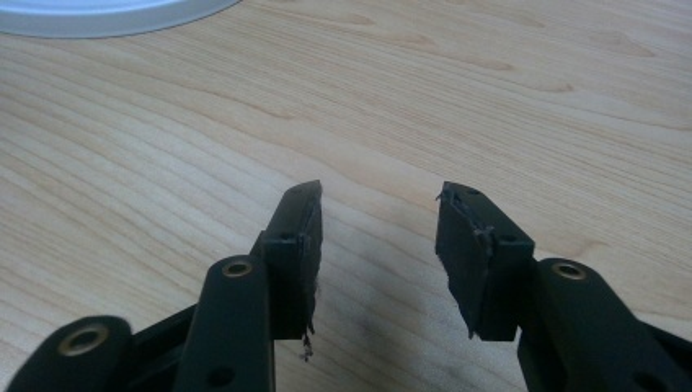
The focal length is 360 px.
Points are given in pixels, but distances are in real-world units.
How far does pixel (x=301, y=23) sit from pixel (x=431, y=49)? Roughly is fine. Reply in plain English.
Pixel (x=301, y=23) lies at a distance from pixel (x=431, y=49) of about 8 cm.
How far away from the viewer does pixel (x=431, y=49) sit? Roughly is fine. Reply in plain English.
Pixel (x=431, y=49) has a depth from the camera of 20 cm.
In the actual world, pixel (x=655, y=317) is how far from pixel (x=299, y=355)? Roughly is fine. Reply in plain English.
Measured point to point, pixel (x=655, y=317) and pixel (x=299, y=355) are 12 cm apart.
